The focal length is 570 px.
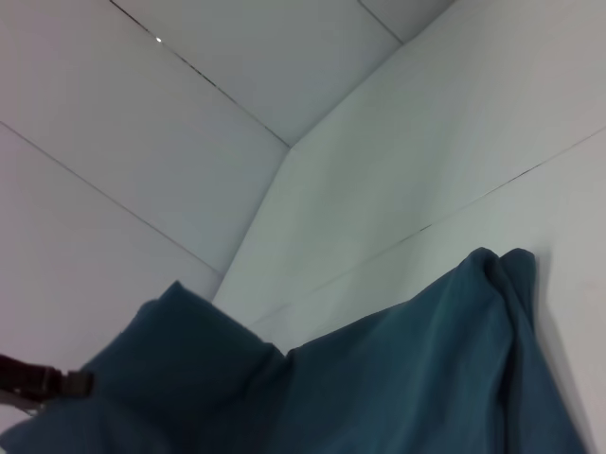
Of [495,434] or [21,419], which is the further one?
[21,419]

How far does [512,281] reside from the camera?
39.6 cm

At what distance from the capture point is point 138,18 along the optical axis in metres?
1.19

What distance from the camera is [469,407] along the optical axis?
349 millimetres

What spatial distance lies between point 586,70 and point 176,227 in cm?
81.1

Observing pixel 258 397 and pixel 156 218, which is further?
pixel 156 218

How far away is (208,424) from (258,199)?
0.78 metres

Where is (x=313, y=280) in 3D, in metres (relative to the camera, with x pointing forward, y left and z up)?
(0.725, -0.007, -0.064)

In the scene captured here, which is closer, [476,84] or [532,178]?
[532,178]

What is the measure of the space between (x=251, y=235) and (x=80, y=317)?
36.1 cm

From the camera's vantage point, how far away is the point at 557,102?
1.680ft

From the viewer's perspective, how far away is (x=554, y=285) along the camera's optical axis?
370 millimetres

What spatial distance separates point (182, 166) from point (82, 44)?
303 mm

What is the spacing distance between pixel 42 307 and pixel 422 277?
68.9cm

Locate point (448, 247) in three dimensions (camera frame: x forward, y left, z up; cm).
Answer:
(50.8, -12.4, -1.5)

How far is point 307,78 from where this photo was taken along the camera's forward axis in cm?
120.2

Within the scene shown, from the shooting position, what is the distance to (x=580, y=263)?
0.36 m

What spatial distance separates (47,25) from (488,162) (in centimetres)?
93.9

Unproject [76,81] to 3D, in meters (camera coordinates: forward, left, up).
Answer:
(1.112, 0.446, 0.285)

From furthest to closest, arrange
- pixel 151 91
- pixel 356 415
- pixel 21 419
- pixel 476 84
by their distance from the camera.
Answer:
pixel 151 91 → pixel 21 419 → pixel 476 84 → pixel 356 415

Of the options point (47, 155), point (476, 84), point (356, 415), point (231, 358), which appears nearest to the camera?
point (356, 415)

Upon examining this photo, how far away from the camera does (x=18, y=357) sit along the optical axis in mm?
893

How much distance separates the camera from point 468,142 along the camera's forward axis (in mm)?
611
